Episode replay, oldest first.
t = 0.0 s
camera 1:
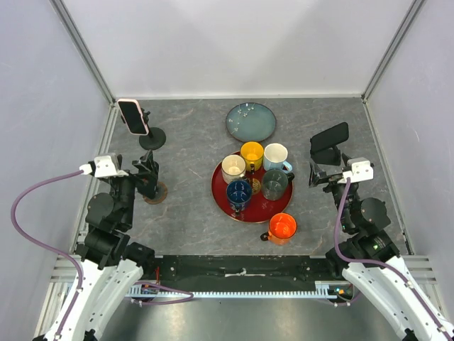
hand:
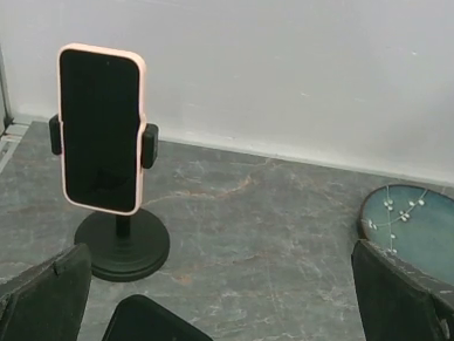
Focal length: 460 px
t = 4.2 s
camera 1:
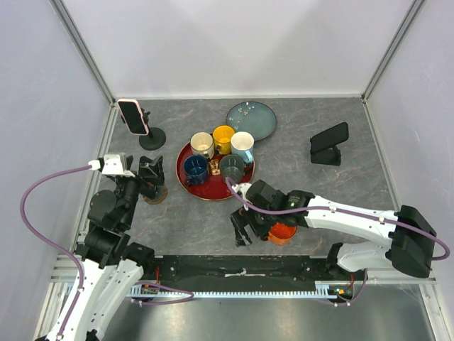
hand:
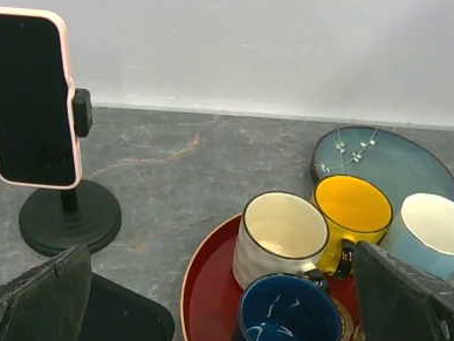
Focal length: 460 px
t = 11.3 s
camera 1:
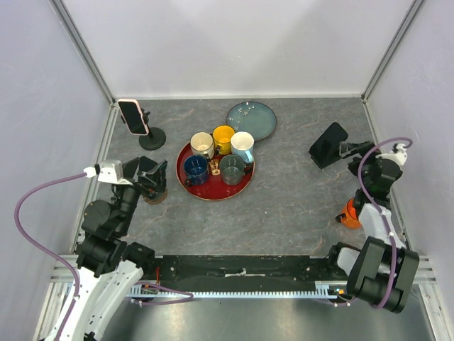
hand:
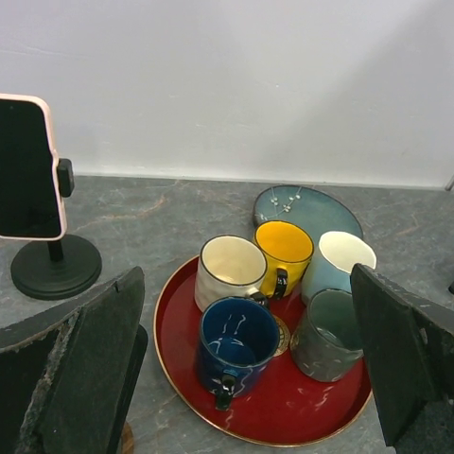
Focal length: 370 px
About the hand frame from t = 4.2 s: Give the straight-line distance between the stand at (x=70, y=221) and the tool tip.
I estimate 39.6 centimetres.
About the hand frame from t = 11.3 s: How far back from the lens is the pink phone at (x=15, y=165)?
About 35.8 centimetres from the camera.
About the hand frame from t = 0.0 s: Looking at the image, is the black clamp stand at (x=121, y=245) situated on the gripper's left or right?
I'm going with left.
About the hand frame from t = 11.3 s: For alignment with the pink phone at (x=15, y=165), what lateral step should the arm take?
My estimate is 22.8 centimetres left.
